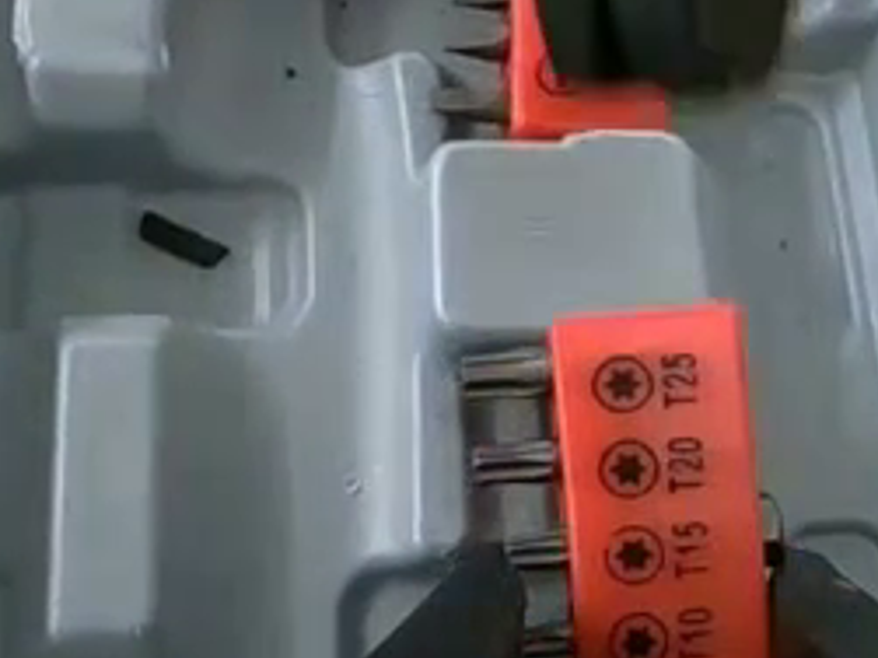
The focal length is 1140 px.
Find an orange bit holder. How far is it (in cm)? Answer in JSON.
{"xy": [652, 572], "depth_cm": 9.5}
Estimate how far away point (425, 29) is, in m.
0.125
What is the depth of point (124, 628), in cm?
10.2
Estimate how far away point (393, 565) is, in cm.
10.9
